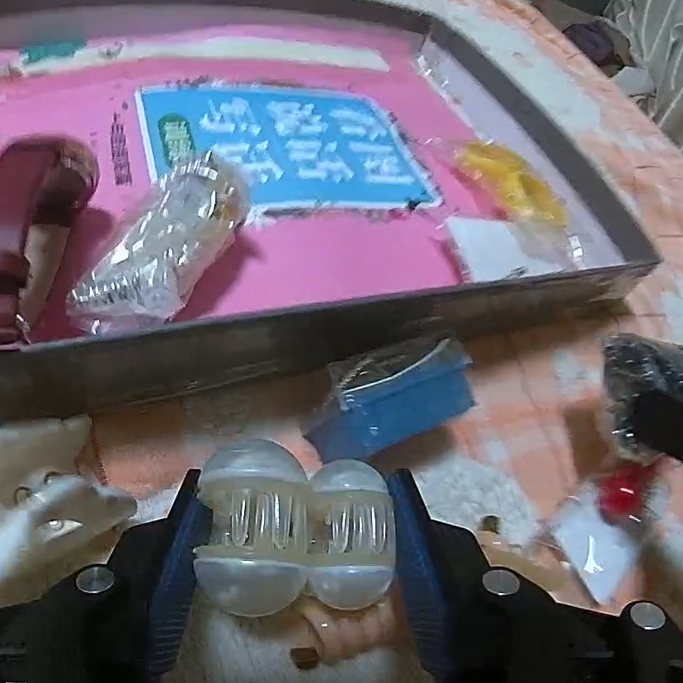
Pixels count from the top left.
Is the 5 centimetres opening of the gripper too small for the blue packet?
no
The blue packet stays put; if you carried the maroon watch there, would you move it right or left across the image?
right
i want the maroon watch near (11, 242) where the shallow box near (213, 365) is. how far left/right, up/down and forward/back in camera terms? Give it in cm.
right 3.9, down 2.6, forward 3.1
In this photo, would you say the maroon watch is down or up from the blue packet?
up
